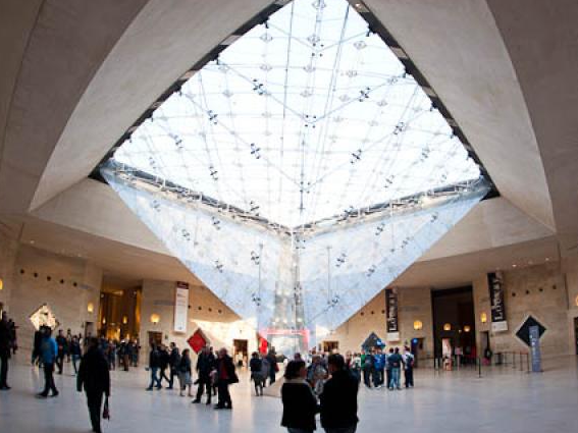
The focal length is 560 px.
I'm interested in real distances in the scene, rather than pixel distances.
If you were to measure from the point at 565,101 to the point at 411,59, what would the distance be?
5576 mm

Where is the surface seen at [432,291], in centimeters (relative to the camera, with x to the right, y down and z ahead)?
(1066, 559, 4044)

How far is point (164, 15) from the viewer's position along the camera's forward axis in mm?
12230

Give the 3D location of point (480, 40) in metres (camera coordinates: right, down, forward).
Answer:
(4.35, -4.00, 12.47)

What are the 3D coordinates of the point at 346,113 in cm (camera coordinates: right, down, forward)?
(227, -405, 2198)

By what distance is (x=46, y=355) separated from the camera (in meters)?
10.5

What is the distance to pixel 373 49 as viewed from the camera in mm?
17992

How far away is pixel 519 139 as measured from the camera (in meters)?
16.1

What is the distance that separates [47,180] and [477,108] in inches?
568

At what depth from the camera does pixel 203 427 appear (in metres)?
8.70

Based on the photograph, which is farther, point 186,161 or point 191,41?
point 186,161

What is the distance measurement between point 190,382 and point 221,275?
10757 millimetres

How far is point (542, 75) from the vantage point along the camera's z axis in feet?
40.3

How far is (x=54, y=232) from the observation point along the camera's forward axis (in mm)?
25161

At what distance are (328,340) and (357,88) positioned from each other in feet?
81.8

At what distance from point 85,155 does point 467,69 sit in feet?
42.1

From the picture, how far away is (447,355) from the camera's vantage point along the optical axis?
26.9m

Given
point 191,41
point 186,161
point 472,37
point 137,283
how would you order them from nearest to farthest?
point 472,37 < point 191,41 < point 186,161 < point 137,283

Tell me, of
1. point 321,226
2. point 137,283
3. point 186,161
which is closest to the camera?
point 186,161

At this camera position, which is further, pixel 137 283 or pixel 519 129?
pixel 137 283

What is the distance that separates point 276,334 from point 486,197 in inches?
462

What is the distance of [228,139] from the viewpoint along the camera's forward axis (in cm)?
2360

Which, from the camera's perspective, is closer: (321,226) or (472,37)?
(472,37)
